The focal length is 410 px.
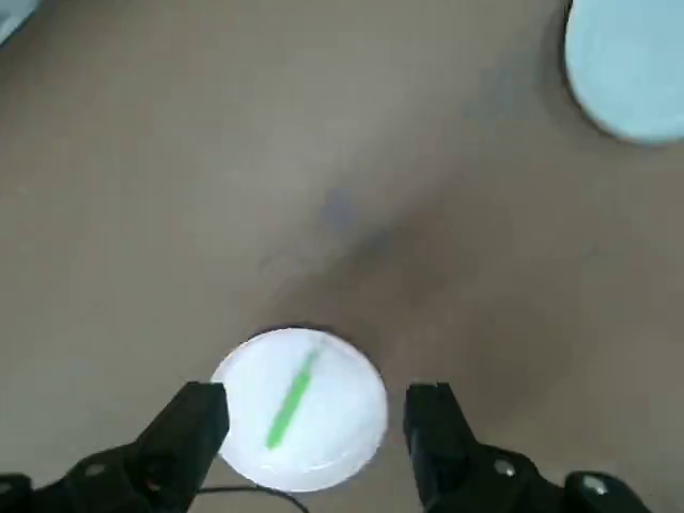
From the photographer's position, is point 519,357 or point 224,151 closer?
point 224,151

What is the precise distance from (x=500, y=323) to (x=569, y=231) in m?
0.116

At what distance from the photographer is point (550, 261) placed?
0.421 meters

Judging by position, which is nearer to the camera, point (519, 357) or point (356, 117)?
point (356, 117)

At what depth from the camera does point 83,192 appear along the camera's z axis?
399 mm

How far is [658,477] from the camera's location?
462 millimetres

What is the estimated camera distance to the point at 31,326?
1.379ft

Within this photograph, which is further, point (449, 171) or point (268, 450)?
point (268, 450)

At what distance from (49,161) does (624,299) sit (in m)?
0.592

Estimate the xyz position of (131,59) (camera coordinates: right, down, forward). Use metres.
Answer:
(-0.197, -0.186, 0.378)

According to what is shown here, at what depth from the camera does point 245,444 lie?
441 mm

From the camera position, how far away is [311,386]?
433mm

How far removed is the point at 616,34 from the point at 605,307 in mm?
263

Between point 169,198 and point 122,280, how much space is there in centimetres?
9.8

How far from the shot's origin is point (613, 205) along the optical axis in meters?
0.412

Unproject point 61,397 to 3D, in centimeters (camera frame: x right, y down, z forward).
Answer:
(-30.1, 14.5, 43.5)

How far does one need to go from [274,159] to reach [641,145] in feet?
1.181

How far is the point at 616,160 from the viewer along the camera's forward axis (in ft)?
1.329

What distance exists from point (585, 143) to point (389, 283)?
236mm

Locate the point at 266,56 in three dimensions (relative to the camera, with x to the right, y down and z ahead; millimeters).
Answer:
(-73, -191, 382)

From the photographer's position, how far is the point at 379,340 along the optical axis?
43.1 centimetres
